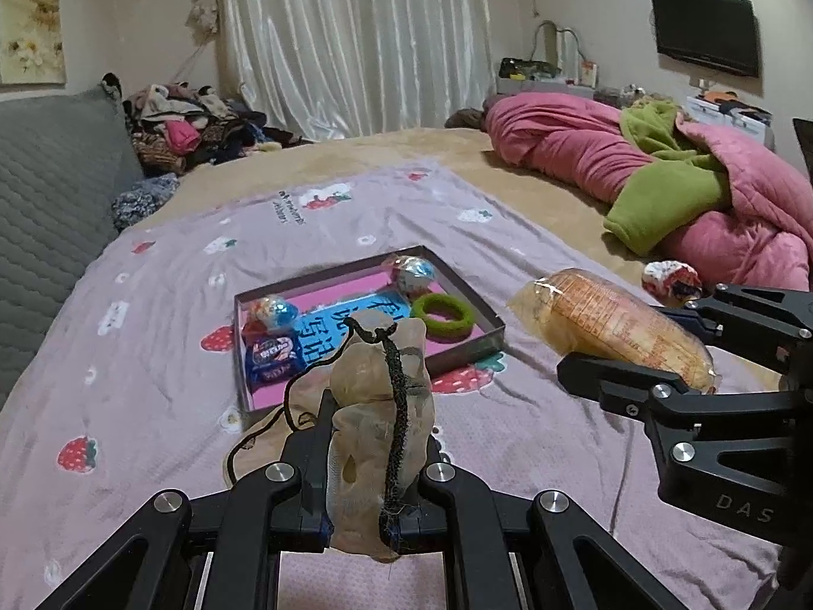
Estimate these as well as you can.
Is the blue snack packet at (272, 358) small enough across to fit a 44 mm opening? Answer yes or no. no
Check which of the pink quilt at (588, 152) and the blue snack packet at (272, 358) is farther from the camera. It's the pink quilt.
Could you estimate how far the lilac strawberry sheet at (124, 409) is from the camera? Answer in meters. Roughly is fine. Around 0.37 m.
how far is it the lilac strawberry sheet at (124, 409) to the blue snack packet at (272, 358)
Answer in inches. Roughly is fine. Looks like 8 in.
